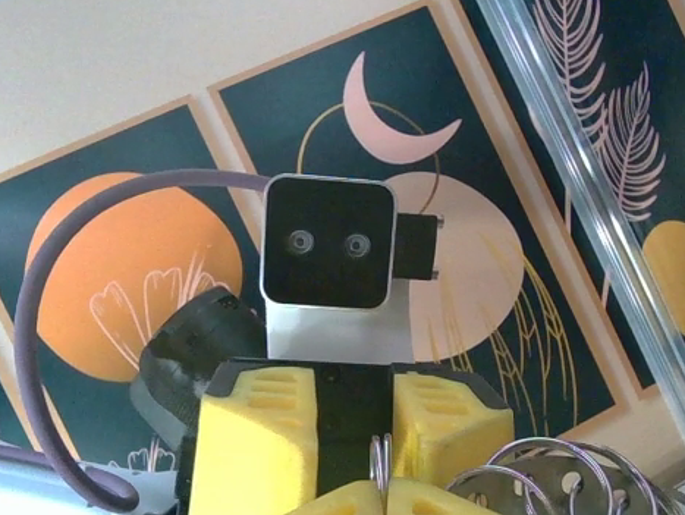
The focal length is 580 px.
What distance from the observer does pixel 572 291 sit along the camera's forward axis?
2.567 feet

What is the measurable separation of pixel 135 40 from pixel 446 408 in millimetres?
756

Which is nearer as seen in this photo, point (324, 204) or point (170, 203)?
point (324, 204)

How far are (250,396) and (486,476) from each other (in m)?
0.055

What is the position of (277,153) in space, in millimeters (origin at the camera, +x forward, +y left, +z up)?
(771, 83, 134)

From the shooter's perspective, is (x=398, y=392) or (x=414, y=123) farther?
(x=414, y=123)

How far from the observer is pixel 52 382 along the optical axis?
0.721m

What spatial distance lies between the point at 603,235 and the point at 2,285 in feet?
2.546

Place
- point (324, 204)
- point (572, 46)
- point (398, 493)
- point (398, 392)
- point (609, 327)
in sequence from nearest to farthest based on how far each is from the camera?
point (398, 493) → point (398, 392) → point (324, 204) → point (572, 46) → point (609, 327)

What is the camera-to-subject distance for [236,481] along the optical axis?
11.2 cm

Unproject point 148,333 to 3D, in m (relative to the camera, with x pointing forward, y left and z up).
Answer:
(0.735, 0.243, -0.097)

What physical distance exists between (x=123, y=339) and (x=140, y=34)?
0.386 meters

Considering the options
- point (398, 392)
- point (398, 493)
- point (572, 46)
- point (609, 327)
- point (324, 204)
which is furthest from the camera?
point (609, 327)

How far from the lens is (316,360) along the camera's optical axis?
201 millimetres

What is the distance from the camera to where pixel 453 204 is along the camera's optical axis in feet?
2.572

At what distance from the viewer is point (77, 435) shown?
71.7cm

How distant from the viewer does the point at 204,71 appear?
0.769 metres

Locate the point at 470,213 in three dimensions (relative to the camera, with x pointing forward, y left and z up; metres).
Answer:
(0.784, -0.173, 0.059)

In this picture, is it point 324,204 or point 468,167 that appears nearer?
point 324,204

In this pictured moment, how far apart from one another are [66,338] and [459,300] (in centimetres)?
50.3

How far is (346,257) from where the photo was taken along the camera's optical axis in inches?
7.61

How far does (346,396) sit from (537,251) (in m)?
0.662

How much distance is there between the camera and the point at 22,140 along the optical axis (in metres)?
0.740
